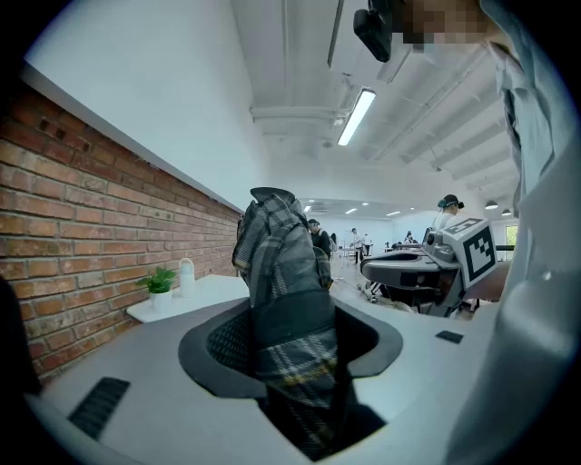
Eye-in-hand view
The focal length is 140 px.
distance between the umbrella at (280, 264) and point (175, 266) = 101.5 centimeters
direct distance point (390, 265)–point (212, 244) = 139.7 centimeters
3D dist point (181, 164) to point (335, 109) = 208.2 centimeters
